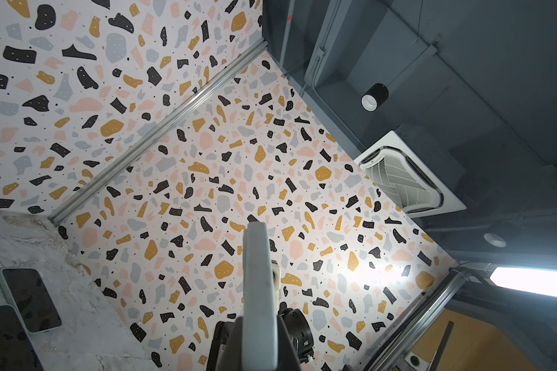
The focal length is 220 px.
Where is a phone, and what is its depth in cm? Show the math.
Location: (22, 284)
Endpoints: (14, 267), (44, 331)
Apparent size = √((44 − 14)² + (331 − 267)²) = 71 px
True size ≈ 14.9 cm
Distance = focal length × true size ÷ apparent size = 220 × 14.9 ÷ 71 = 46.2 cm
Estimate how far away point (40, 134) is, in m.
0.514
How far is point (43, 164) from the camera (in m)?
0.573
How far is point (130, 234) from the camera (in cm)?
75.4
